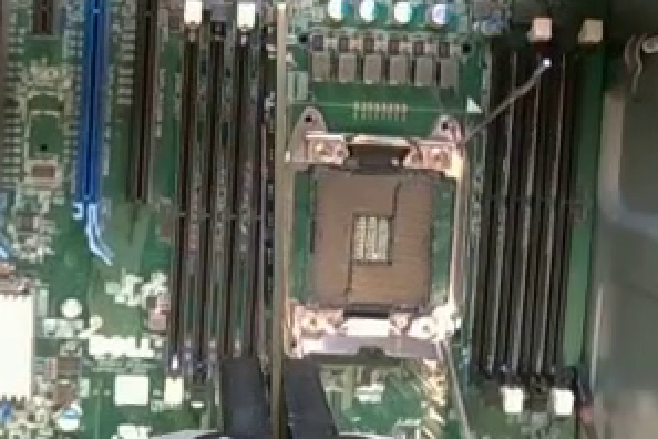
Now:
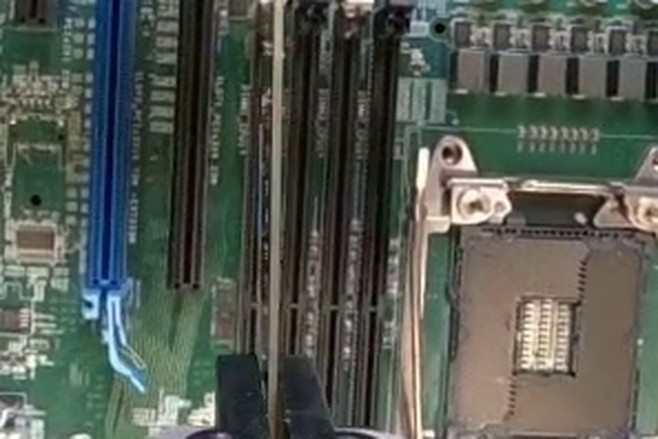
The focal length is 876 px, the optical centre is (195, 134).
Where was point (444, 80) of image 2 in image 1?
[306, 72]
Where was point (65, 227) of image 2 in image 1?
[62, 164]
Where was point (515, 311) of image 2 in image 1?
[351, 222]
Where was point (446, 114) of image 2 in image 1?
[307, 94]
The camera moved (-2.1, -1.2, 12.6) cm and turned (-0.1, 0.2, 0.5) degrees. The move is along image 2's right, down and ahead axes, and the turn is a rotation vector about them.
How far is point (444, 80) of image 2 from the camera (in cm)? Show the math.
Same point in image 1: (306, 72)
Lens distortion: small
With the camera's turn undone = (306, 72) rotated by (0.1, -0.2, -0.5) degrees = (302, 70)
Shift in x = 302 − 444 = -142 px
Pixels from centre = 302 − 195 = 107 px
Depth = (focal length × move right − pixels from centre × move ahead) ÷ shift = (876 × (-2.1) − 107 × 12.6) ÷ (-142) = (-1839.6 − 1348.2) ÷ (-142) = -3187.8 ÷ (-142) = 22.4 cm
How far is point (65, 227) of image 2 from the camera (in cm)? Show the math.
Same point in image 1: (62, 164)
Lens distortion: small
With the camera's turn undone = (62, 164) rotated by (0.1, -0.2, -0.5) degrees = (59, 164)
Shift in y = 164 − 227 = -63 px
Pixels from centre = 164 − 134 = 30 px
Depth = (focal length × move down − pixels from centre × move ahead) ÷ shift = (876 × (-1.2) − 30 × 12.6) ÷ (-63) = (-1051.2 − 378) ÷ (-63) = -1429.2 ÷ (-63) = 22.7 cm
